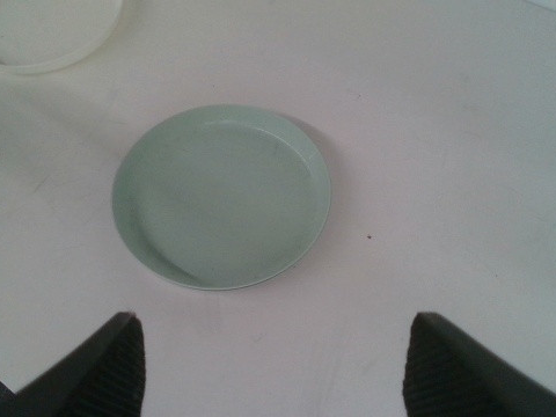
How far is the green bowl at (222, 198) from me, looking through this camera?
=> 44.8 cm
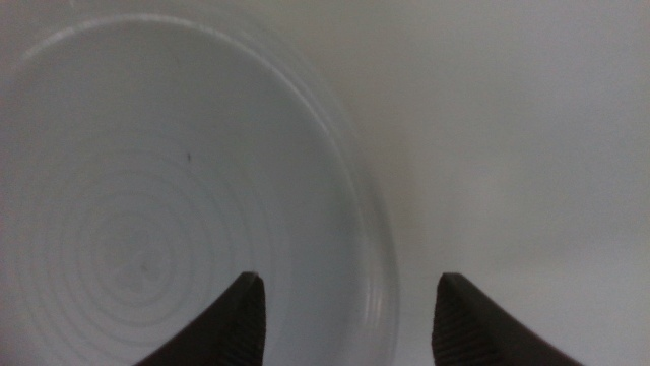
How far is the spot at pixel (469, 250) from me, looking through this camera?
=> 12.9 cm
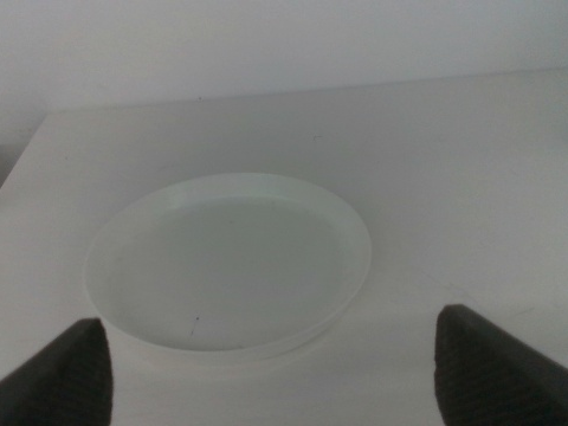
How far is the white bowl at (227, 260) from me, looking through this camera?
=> 36.6 cm
